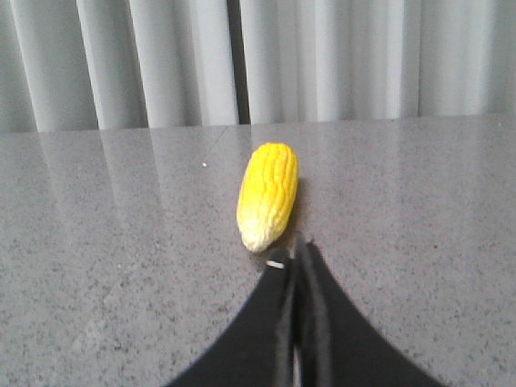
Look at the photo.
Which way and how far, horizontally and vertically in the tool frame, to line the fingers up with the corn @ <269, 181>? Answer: 2.1cm to the left, then 8.1cm down
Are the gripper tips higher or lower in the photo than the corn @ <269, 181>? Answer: lower
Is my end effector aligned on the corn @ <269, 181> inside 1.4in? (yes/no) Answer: no
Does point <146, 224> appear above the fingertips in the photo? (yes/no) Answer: yes
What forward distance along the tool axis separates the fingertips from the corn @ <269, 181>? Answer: roughly 25.0cm
